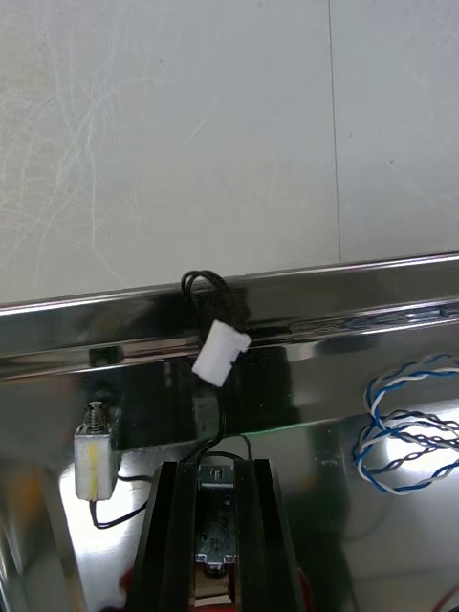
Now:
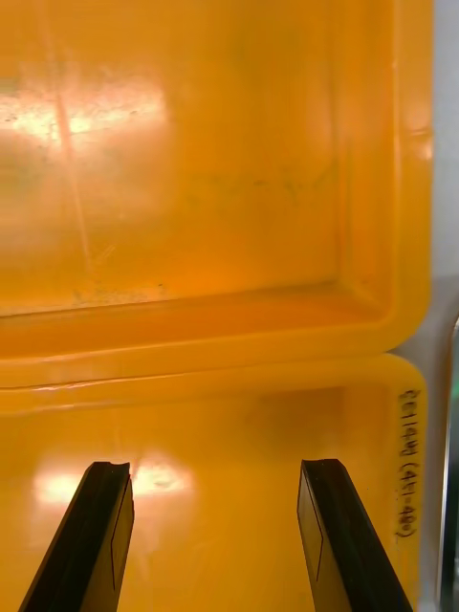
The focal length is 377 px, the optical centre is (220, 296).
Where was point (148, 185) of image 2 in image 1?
out of view
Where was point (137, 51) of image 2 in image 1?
out of view
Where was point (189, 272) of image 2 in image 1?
out of view
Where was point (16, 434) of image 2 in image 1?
out of view
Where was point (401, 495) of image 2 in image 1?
out of view
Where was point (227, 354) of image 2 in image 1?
out of view
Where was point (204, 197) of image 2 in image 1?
out of view
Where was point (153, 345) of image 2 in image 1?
out of view
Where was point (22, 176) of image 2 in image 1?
out of view
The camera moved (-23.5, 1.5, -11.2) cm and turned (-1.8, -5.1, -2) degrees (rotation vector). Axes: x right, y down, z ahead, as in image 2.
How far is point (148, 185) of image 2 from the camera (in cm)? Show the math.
Match in image 1: out of view, so can't triangulate
Depth by eye ≈ 21.6 cm
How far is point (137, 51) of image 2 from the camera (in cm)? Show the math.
Match in image 1: out of view, so can't triangulate
Depth by eye ≈ 19.9 cm
